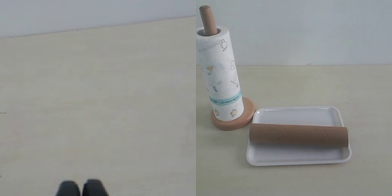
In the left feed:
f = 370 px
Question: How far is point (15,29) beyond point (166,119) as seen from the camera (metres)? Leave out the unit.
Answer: 0.229

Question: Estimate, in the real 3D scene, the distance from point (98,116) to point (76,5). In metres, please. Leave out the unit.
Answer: 0.267

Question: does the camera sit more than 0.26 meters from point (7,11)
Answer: Yes.

